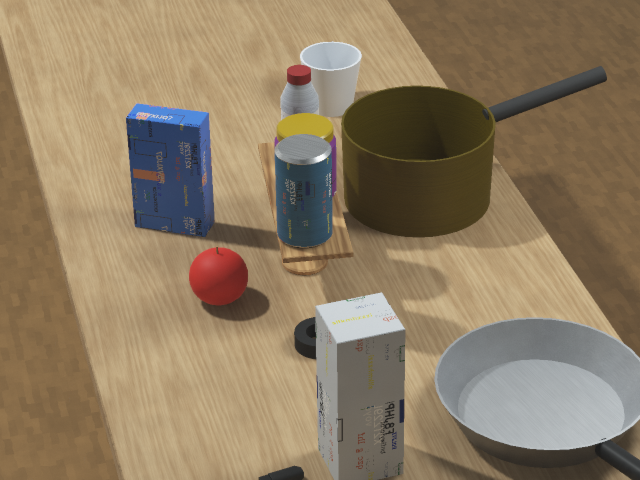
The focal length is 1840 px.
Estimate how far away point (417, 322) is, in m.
2.214
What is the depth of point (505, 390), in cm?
209.5
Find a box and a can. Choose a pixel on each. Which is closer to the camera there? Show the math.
Box: pixel (171, 169), depth ≈ 233.4 cm
Can: pixel (304, 190), depth ≈ 212.0 cm
Depths: 212.0 < 233.4
Closer to the camera: can
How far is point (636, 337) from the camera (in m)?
3.663
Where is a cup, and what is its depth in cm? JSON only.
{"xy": [333, 75], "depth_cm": 258.7}
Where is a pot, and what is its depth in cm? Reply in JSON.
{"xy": [429, 136], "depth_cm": 250.6}
